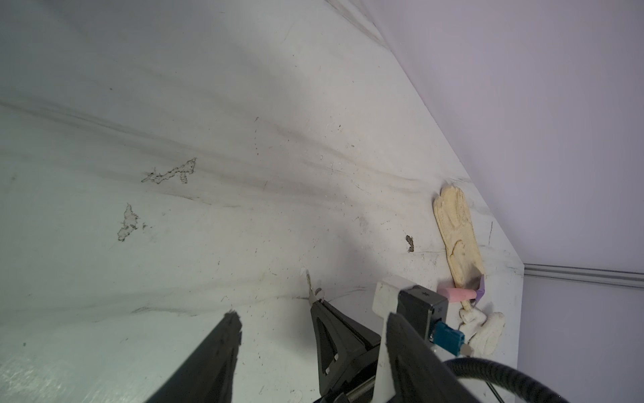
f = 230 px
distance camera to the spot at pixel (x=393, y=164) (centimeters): 40.7
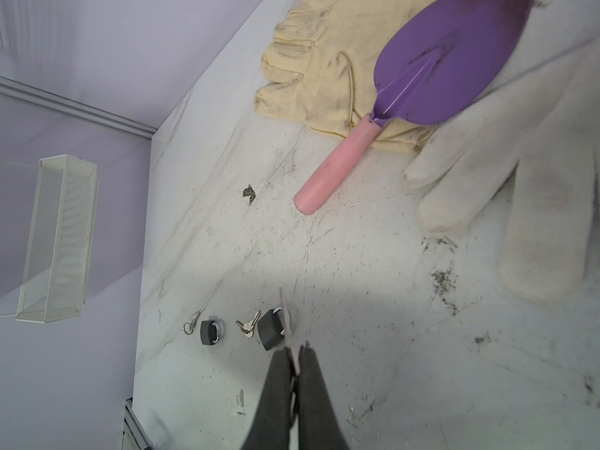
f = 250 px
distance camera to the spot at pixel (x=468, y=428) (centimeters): 16.0
